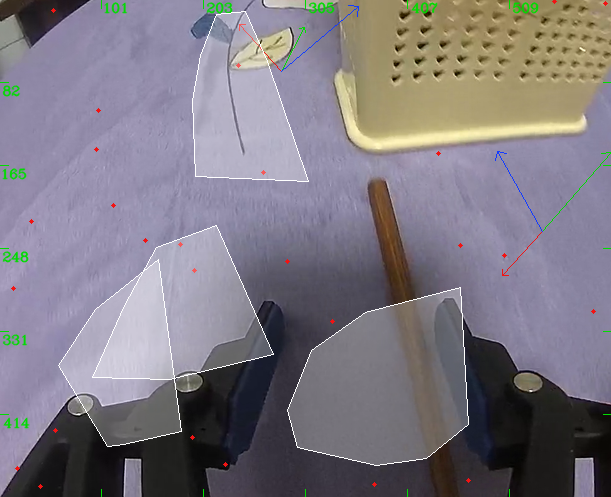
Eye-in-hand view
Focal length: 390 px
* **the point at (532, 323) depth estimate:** 0.118 m
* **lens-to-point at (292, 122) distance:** 0.173 m
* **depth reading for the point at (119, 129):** 0.183 m
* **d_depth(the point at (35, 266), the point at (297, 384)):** 0.029 m
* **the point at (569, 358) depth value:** 0.110 m
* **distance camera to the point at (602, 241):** 0.129 m
